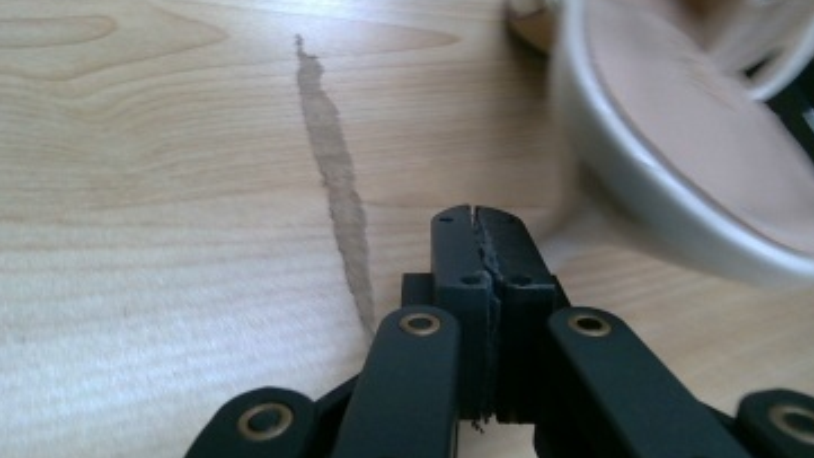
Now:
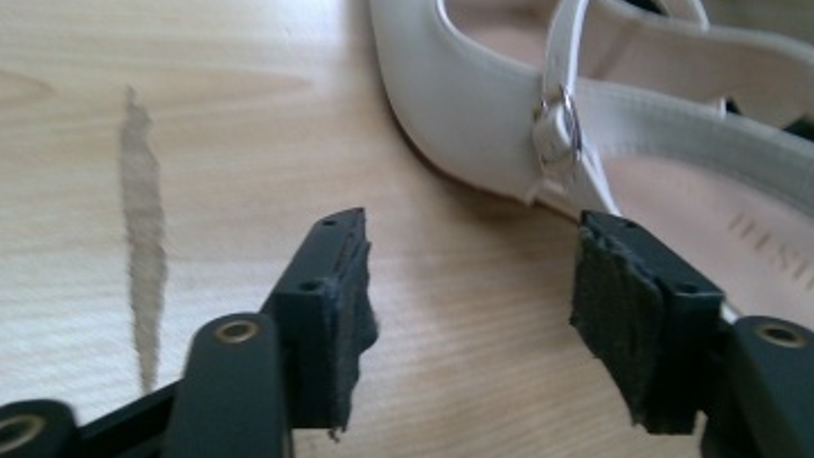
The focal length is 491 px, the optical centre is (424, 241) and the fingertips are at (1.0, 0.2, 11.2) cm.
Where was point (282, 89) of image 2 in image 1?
[434, 44]
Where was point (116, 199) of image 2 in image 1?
[305, 144]
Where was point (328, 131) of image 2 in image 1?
[482, 87]
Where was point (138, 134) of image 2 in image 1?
[314, 82]
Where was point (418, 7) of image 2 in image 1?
out of view
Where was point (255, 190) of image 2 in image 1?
[428, 140]
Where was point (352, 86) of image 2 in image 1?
[495, 45]
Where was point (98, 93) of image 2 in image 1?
[269, 41]
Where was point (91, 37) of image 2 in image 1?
out of view
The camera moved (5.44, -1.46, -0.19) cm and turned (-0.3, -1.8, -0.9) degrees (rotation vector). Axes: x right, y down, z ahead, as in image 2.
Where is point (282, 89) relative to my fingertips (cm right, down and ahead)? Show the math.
Same point in image 1: (434, 44)
Lens distortion: small
With the camera's turn undone = (434, 44) rotated by (0.3, 1.8, 0.9) degrees = (453, 41)
Disparity in x = 453 - 282 = 171 px
Pixels from centre = 453 - 424 = 29 px
Depth = (focal length * move right - pixels from centre * move ahead) / disparity = (491 * 5.44 - 29 * (-0.19)) / 171 = (2671.04 - (-5.51)) / 171 = 2676.55 / 171 = 15.7 cm
Right of the camera = (x - centre x) * depth / focal length = (282 - 424) * 15.7 / 491 = -4.5 cm
Down from the camera = (y - centre y) * depth / focal length = (89 - 241) * 15.7 / 491 = -4.9 cm
Offset = (right, down, depth) - fingertips = (-4.5, -4.9, 15.7) - (1.0, 0.2, 11.2) = (-5.5, -5.1, 4.5) cm
Would closing now pinch that exact spot? no
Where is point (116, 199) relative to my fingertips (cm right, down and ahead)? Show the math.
Same point in image 1: (305, 144)
Lens distortion: small
With the camera's turn undone = (305, 144) rotated by (0.3, 1.8, 0.9) degrees = (323, 140)
Disparity in x = 323 - 116 = 207 px
Pixels from centre = 323 - 424 = -101 px
Depth = (focal length * move right - pixels from centre * move ahead) / disparity = (491 * 5.44 - (-101) * (-0.19)) / 207 = (2671.04 - 19.19) / 207 = 2651.85 / 207 = 12.8 cm
Right of the camera = (x - centre x) * depth / focal length = (116 - 424) * 12.8 / 491 = -8.0 cm
Down from the camera = (y - centre y) * depth / focal length = (199 - 241) * 12.8 / 491 = -1.1 cm
Offset = (right, down, depth) - fingertips = (-8.0, -1.1, 12.8) - (1.0, 0.2, 11.2) = (-9.0, -1.3, 1.6) cm
Would closing now pinch that exact spot? no
